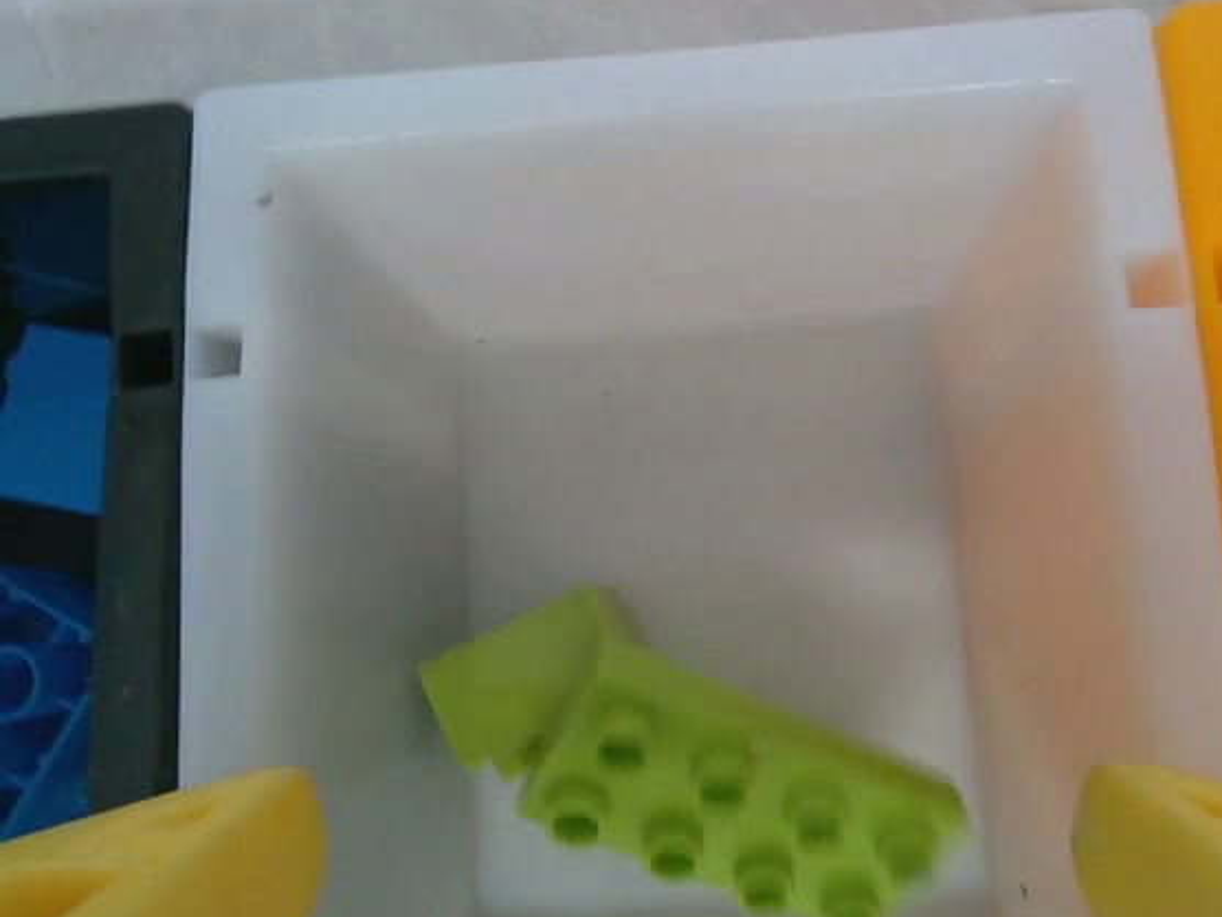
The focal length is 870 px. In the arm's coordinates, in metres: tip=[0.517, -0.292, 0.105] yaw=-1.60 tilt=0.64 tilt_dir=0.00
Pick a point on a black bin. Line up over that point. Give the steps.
Black bin: at (143, 223)
Spot straight below the gripper: (702, 768)
Error right in the picture: about -0.066 m
Error up in the picture: about 0.068 m
Picture right, in the arm's axes = (cos(yaw), sin(yaw)) = (cos(-1.60), sin(-1.60)) = (-0.029, -1.000)
Picture up, in the arm's axes = (-sin(yaw), cos(yaw)) = (1.000, -0.029)
Move = error right * picture right + error up * picture up = -0.066 * (-0.029, -1.000) + 0.068 * (1.000, -0.029) = (0.070, 0.064) m
Goal = tip + move = (0.517, -0.292) + (0.070, 0.064) = (0.587, -0.228) m
Distance to move = sqrt(0.070^2 + 0.064^2) = 0.095 m
Lined up to begin with (within 0.02 m)? 0.095 >= 0.02, so no
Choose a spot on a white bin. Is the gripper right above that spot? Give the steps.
White bin: at (330, 504)
Spot straight below the gripper: (702, 768)
Error right in the picture: about -0.050 m
Error up in the picture: about 0.037 m
Picture right, in the arm's axes = (cos(yaw), sin(yaw)) = (cos(-1.60), sin(-1.60)) = (-0.029, -1.000)
Picture up, in the arm's axes = (-sin(yaw), cos(yaw)) = (1.000, -0.029)
Move = error right * picture right + error up * picture up = -0.050 * (-0.029, -1.000) + 0.037 * (1.000, -0.029) = (0.038, 0.049) m
Goal = tip + move = (0.517, -0.292) + (0.038, 0.049) = (0.555, -0.243) m
Distance to move = sqrt(0.038^2 + 0.049^2) = 0.062 m
Lined up (within 0.02 m)? 0.062 >= 0.02, so no
